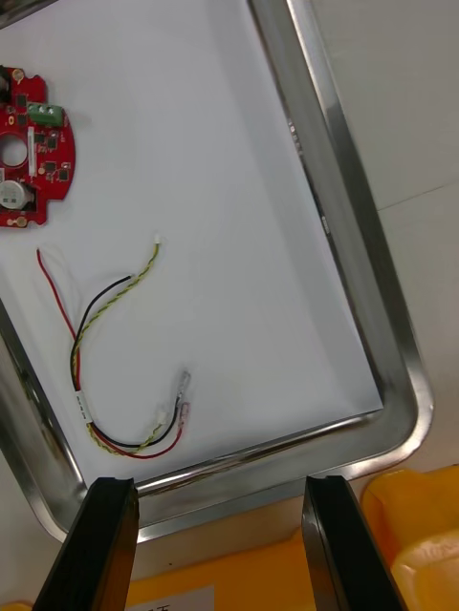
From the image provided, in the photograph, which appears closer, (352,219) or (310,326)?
(352,219)

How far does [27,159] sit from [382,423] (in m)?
0.27

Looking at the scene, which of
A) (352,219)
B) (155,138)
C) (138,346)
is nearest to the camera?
(352,219)

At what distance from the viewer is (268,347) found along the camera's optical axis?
0.24 metres

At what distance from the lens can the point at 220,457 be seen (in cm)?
25.9

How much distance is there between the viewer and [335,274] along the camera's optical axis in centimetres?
23.5

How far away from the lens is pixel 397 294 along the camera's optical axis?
20.4 centimetres

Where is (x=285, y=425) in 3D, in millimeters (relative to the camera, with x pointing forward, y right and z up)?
(254, 43, -81)

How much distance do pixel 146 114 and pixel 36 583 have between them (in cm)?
35.3

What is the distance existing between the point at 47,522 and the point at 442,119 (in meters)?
0.35

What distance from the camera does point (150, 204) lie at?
232mm

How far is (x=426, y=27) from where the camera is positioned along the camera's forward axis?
0.21 m

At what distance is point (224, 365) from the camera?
248mm

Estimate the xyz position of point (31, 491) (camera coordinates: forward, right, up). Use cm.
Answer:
(23.8, -12.1, -11.9)

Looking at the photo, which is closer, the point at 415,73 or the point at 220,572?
the point at 415,73

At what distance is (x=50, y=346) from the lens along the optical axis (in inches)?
9.93

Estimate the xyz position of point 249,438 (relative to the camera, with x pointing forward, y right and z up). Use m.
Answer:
(0.257, 0.019, -0.091)

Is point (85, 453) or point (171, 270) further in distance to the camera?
point (85, 453)

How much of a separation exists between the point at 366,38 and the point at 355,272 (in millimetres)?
134

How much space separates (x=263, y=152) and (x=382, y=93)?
7.7cm

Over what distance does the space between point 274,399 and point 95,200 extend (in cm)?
17.2

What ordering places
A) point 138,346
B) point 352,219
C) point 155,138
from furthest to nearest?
point 138,346 → point 155,138 → point 352,219

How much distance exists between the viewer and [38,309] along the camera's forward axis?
0.814 ft
